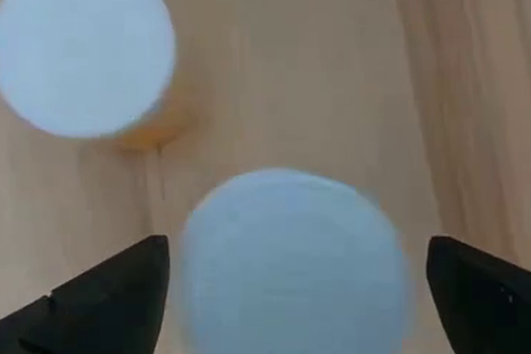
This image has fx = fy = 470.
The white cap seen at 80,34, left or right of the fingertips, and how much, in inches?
Maybe 2.1 inches left.

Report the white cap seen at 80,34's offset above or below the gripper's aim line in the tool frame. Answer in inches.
Go 1.9 inches up.

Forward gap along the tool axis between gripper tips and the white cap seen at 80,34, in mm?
23 millimeters ahead.

